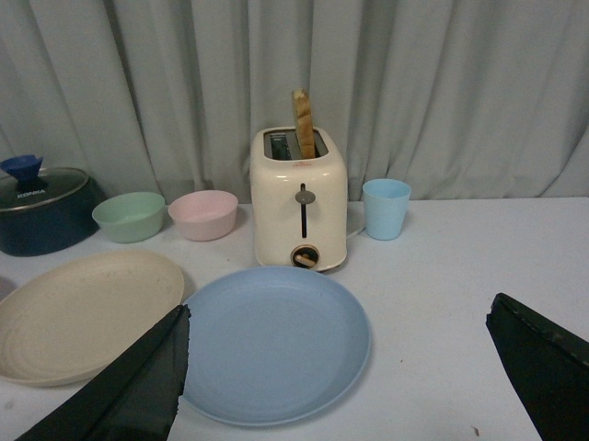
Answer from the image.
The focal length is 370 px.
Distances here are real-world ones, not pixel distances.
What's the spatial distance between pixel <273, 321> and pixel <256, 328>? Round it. 1 inch
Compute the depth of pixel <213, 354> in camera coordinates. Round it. 16 inches
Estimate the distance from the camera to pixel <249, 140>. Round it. 25 inches
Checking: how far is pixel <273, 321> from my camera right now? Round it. 18 inches
